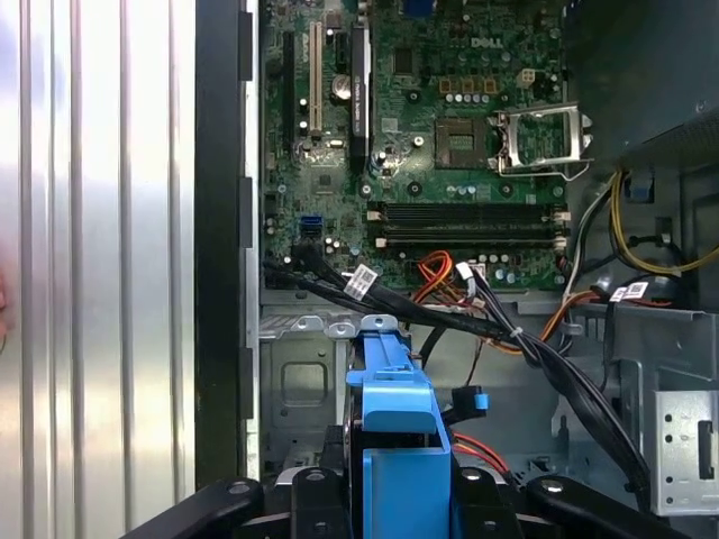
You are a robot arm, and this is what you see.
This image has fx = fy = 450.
How far away from the viewer does the blue plug at <472, 400> sit in meters? 0.199 m
How far from the camera would you say the blue bracket at <393, 421> is in meters? 0.112 m
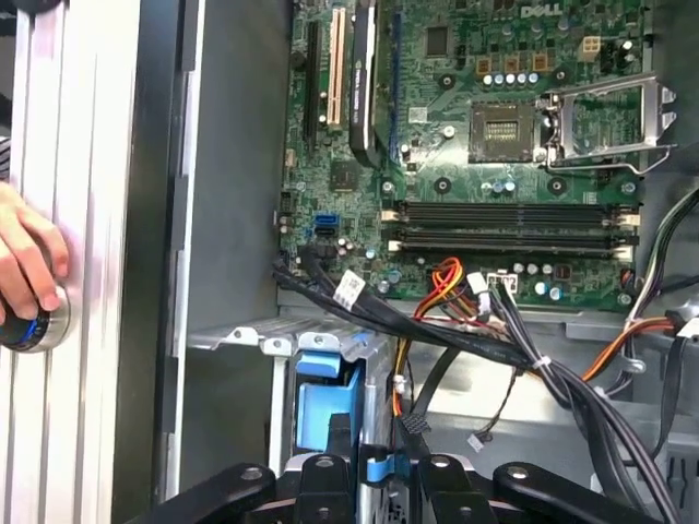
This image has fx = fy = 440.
How far away from the viewer does the point at <434, 92> sit in meters? 0.310 m
How far from the camera would you say the point at <356, 342> is in meters? 0.189 m
